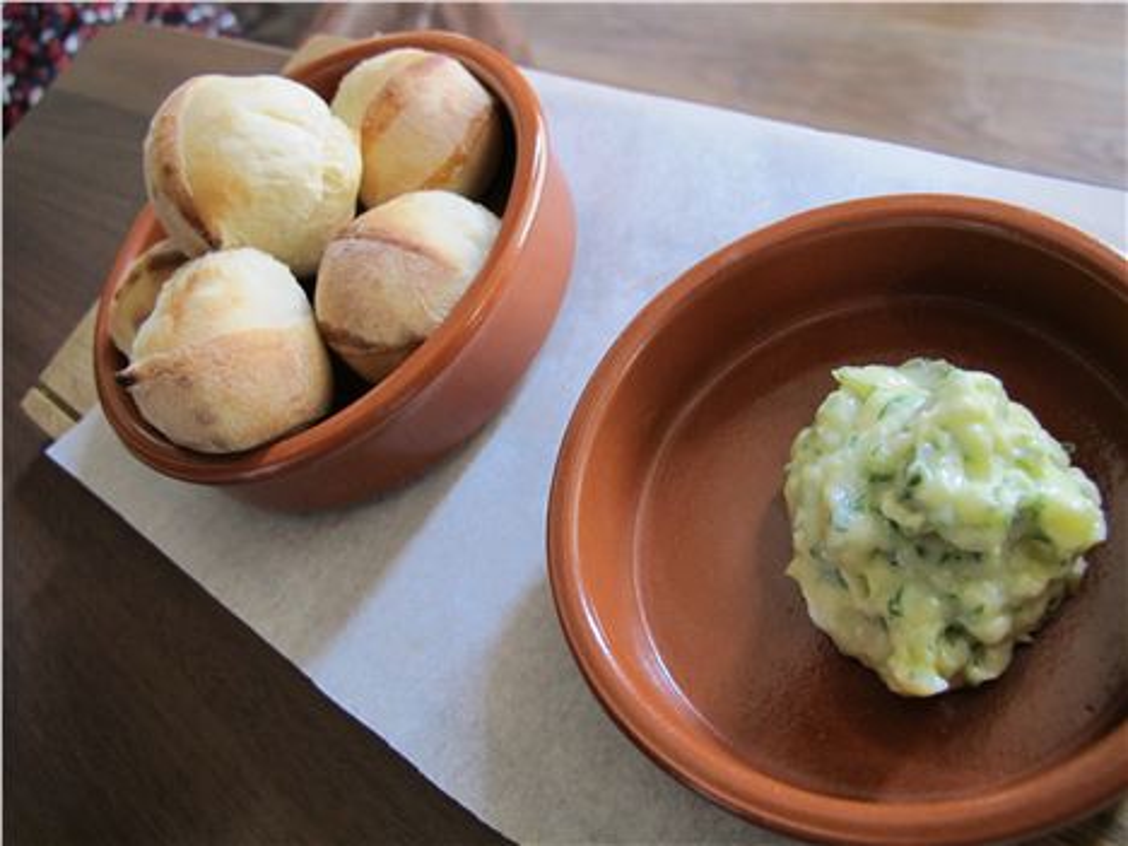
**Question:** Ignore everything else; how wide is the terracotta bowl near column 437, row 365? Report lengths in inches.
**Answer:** 4.1 inches

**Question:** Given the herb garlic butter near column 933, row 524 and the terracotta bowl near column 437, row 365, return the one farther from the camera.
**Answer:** the terracotta bowl

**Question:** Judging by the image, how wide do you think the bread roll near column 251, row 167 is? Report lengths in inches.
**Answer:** 2.0 inches

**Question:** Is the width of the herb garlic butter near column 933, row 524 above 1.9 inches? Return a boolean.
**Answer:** true

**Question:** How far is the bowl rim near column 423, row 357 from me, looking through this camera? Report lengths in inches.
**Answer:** 13.5 inches

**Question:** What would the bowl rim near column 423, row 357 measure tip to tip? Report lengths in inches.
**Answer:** 4.6 inches

